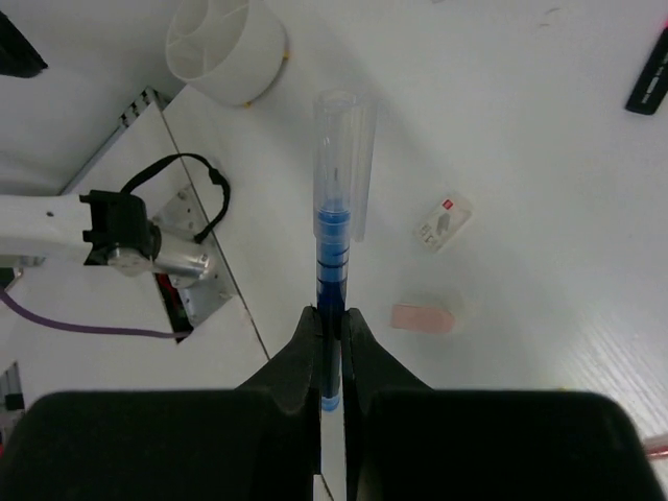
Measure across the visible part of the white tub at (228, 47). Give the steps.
Actual size ~ 16.3 cm
Edges: (166, 53), (286, 53)
Size in the image = 286 - 166 = 120 px
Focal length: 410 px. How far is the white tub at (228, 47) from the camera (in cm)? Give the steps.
Depth = focal length * actual size / size in the image = 410 * 16.3 / 120 = 55.7 cm
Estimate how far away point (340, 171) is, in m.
0.107
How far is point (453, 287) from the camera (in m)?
0.417
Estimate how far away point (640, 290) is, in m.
0.343
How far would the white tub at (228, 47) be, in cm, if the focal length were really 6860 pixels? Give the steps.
Depth = focal length * actual size / size in the image = 6860 * 16.3 / 120 = 931.8 cm
